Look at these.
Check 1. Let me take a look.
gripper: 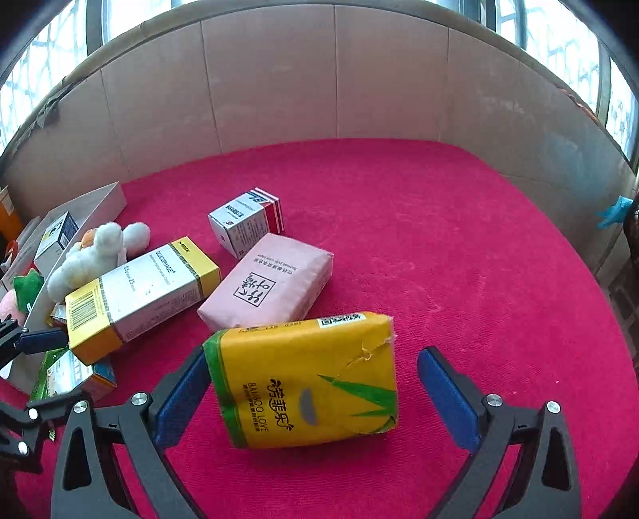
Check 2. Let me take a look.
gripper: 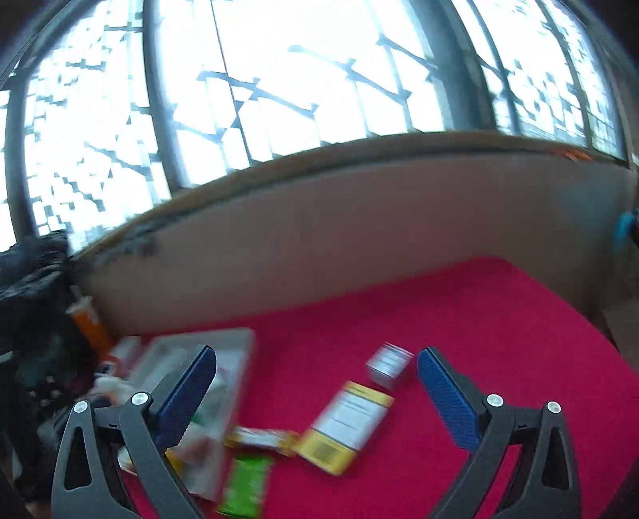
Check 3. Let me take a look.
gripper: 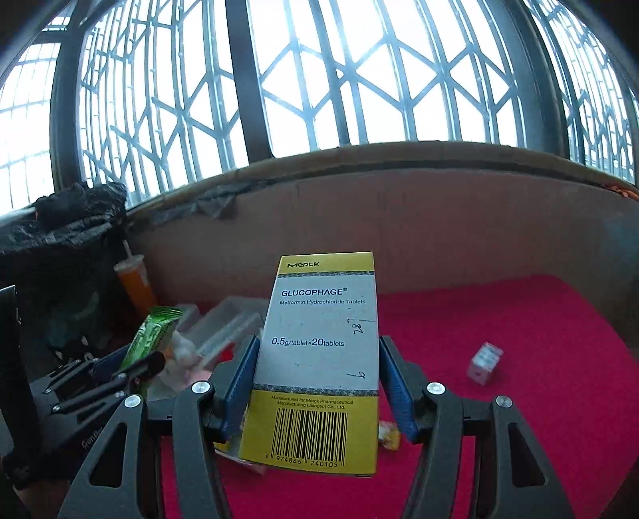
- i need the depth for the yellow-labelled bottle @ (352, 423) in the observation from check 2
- 226 millimeters.
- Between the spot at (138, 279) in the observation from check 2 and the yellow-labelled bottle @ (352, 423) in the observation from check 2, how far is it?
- 546 millimeters.
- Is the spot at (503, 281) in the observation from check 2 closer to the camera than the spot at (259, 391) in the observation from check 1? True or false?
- False.
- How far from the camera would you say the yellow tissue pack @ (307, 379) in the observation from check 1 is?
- 86 millimeters.
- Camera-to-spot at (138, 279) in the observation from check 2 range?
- 477 millimeters.
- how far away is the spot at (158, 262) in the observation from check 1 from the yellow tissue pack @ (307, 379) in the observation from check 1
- 137 millimeters.
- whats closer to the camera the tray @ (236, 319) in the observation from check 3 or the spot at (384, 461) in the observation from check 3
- The spot at (384, 461) in the observation from check 3.
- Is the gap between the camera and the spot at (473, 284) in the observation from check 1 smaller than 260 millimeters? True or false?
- True.
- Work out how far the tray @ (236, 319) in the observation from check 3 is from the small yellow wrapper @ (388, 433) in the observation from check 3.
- 344 millimeters.
